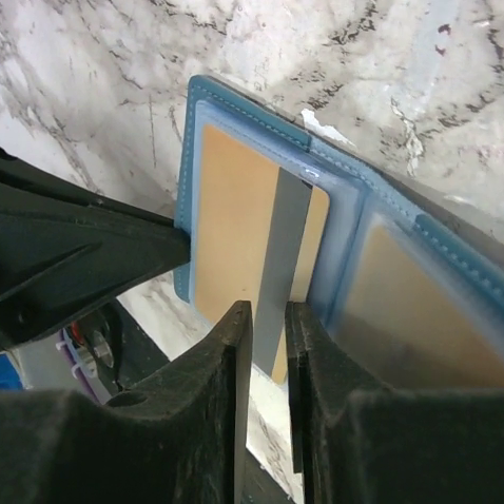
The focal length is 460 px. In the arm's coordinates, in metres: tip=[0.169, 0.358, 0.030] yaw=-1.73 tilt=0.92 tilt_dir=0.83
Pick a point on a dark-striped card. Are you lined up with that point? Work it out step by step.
Dark-striped card: at (236, 226)
Spot straight below the gripper: (307, 293)
Error right in the image ~ -0.024 m
Error up in the image ~ 0.022 m
Image right, in the arm's axes = (cos(yaw), sin(yaw)) = (cos(-1.73), sin(-1.73)) = (-0.159, -0.987)
Image up, in the arm's axes = (-sin(yaw), cos(yaw)) = (0.987, -0.159)
Move = error right * image right + error up * image up = -0.024 * (-0.159, -0.987) + 0.022 * (0.987, -0.159) = (0.026, 0.020) m
New position = tip + move = (0.169, 0.358) + (0.026, 0.020) = (0.195, 0.378) m
Distance to move = sqrt(0.026**2 + 0.020**2) = 0.033 m
Lined up (within 0.02 m)? 0.033 >= 0.02, so no
